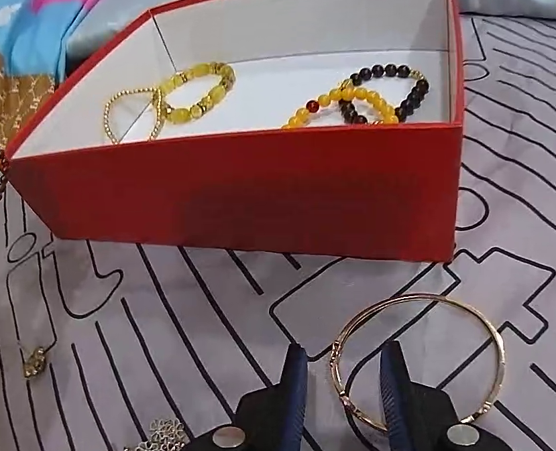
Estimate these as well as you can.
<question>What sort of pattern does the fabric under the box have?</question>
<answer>It has dark lines, some straight and some bending into curves and angles, on a pale background.</answer>
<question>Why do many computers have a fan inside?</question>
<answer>The fan moves air through the computer to keep its parts from overheating.</answer>
<question>Is the distance from the camera to the surface at column 133, row 220 smaller than the distance from the camera to the surface at column 105, row 387?</question>
<answer>Nope.</answer>
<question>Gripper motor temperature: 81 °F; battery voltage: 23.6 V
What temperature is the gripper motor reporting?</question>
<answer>81 °F</answer>
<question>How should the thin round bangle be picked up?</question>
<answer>Gently by the rim, without squeezing hard</answer>
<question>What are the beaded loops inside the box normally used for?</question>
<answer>Wearing on the wrist as jewellery</answer>
